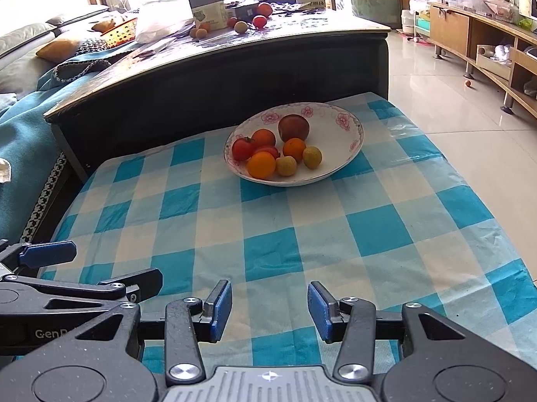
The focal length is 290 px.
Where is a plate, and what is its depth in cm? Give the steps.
Location: (335, 130)
Endpoints: (224, 159), (363, 130)
Apparent size = sqrt((363 - 224)**2 + (159 - 130)**2) = 142 px
Real size ~ 17.8 cm
Distance = focal length * real size / apparent size = 290 * 17.8 / 142 = 36.4 cm
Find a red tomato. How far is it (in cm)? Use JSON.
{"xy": [243, 146], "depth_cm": 35.0}
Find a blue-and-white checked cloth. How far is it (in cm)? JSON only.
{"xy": [393, 230], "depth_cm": 26.8}
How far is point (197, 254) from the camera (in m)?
0.302
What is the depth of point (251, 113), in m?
0.459
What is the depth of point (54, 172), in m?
0.446
